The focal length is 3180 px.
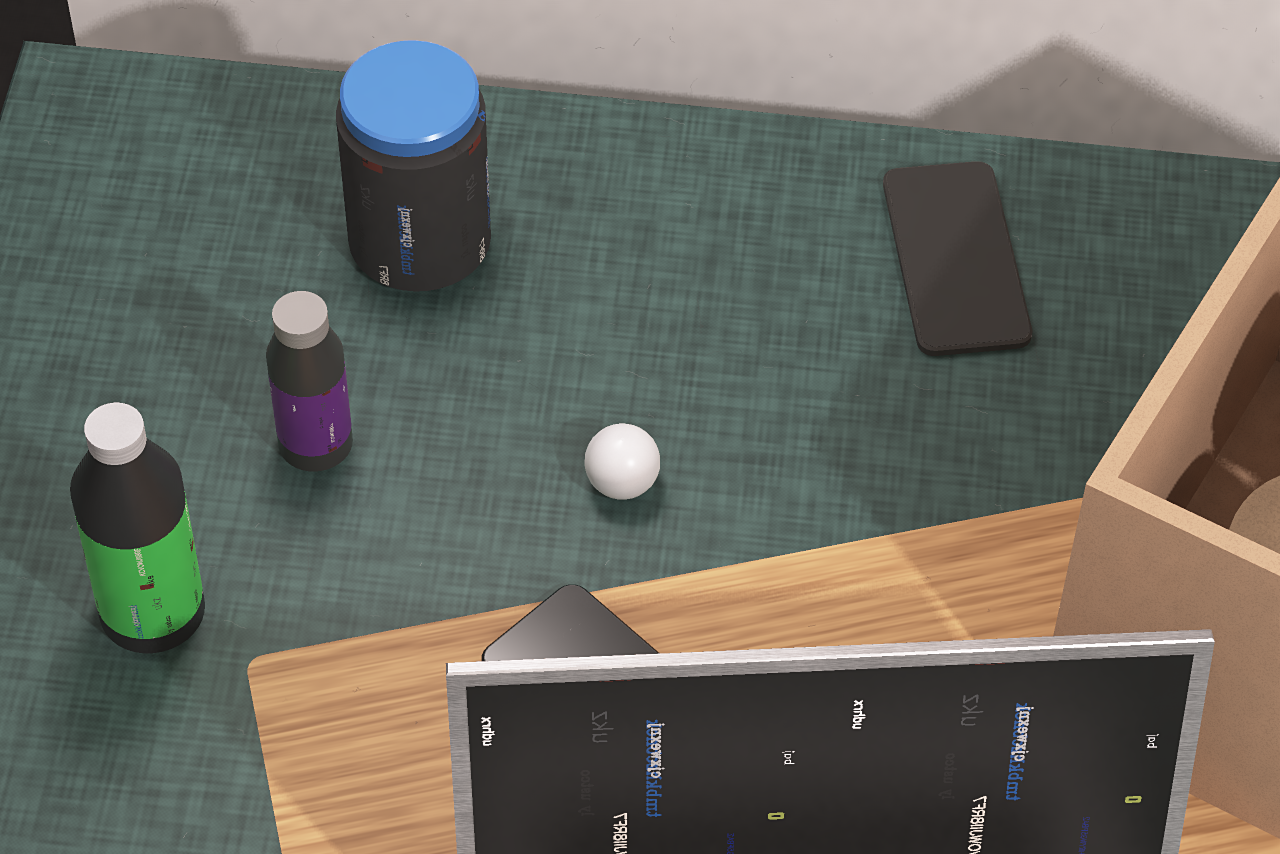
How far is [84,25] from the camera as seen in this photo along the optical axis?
85.35 inches

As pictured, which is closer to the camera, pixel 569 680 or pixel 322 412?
pixel 569 680

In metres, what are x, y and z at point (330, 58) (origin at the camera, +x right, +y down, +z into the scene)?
(-0.211, -0.251, 2.165)

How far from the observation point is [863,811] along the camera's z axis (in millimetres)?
1554

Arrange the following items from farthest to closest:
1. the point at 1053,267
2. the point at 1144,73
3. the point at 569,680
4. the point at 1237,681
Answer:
the point at 1144,73 > the point at 1053,267 > the point at 1237,681 > the point at 569,680

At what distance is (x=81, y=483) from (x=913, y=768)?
1.497 feet

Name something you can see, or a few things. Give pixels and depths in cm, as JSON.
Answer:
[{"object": "bottle", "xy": [308, 384], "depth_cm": 175.0}]

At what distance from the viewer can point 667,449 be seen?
5.997 ft

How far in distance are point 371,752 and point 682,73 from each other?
0.62 metres

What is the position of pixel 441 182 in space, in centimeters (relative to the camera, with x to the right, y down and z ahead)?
(-11.3, -13.9, 181.3)

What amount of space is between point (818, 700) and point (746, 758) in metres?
0.05

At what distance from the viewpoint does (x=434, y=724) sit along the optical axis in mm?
1719

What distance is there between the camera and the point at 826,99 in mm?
2139

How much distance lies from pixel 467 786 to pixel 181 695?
0.26 metres

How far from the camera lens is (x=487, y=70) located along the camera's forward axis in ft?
7.07

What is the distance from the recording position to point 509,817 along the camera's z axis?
154.1cm

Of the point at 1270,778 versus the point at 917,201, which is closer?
the point at 1270,778

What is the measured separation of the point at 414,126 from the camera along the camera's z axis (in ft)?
5.87
